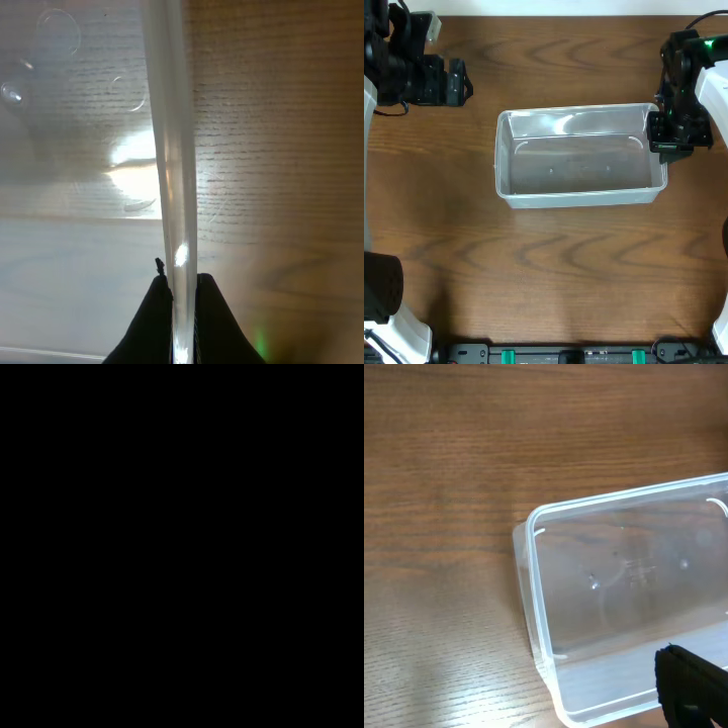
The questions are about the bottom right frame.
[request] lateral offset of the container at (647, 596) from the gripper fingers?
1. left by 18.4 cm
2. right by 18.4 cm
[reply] 2.
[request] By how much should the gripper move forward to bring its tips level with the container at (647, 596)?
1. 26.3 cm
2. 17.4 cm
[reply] 1.
